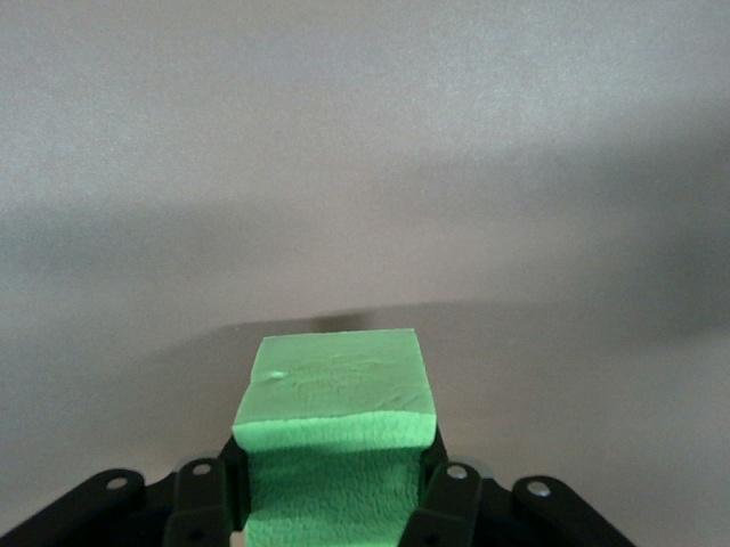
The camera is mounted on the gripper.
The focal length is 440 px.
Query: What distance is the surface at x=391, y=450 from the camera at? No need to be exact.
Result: 13 centimetres
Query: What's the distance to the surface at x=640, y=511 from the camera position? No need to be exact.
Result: 28 centimetres
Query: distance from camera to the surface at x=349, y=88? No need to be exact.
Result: 19 centimetres
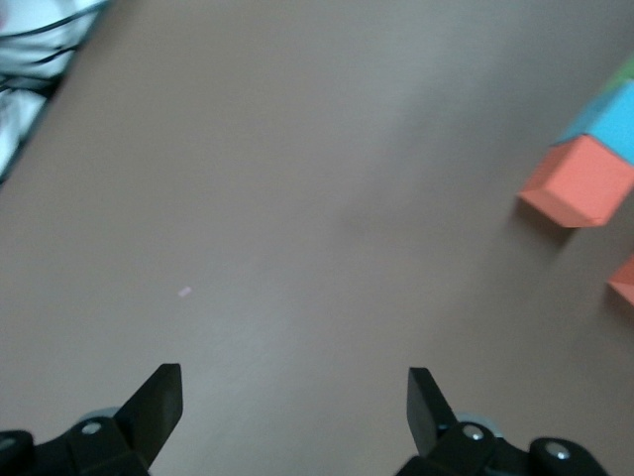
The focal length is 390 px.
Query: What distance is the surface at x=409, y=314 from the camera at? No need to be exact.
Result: 42 centimetres
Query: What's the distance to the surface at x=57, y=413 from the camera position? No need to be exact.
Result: 46 centimetres
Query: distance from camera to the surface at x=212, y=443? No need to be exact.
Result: 44 centimetres
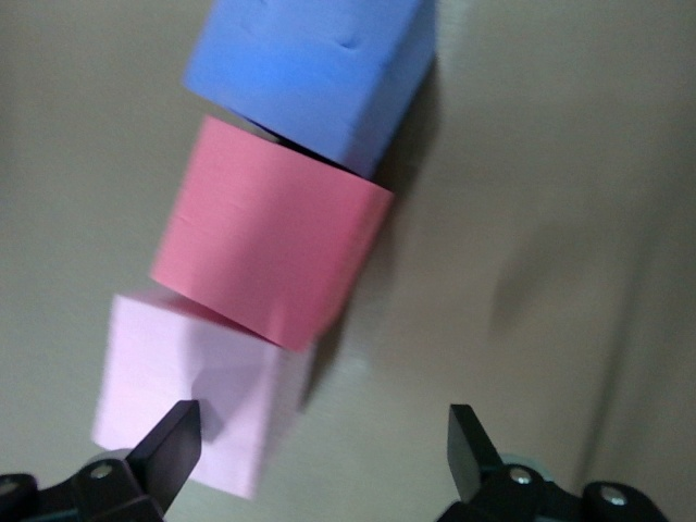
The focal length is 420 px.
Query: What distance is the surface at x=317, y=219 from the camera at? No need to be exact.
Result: 13 centimetres
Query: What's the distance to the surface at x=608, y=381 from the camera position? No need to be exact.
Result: 20 centimetres
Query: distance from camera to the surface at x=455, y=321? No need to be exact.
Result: 20 centimetres
